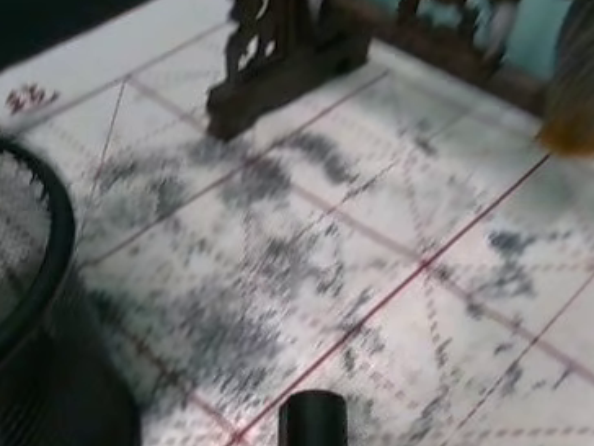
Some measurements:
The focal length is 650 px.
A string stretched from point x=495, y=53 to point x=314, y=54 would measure 10.9 cm.
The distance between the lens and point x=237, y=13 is 27.8 cm.
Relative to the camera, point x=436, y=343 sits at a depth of 22.5 cm.
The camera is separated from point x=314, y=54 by 31.7 cm.
